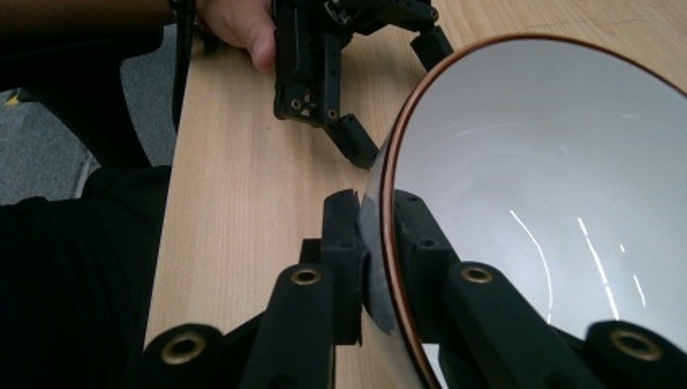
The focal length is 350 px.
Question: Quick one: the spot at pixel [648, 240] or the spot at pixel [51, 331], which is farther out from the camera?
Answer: The spot at pixel [51, 331]

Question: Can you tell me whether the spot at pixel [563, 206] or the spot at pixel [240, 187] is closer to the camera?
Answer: The spot at pixel [563, 206]

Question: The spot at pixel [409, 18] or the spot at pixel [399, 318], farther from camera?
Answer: The spot at pixel [409, 18]

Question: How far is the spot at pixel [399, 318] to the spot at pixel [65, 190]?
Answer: 122.2 centimetres

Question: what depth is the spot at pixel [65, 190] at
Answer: 99.4 centimetres

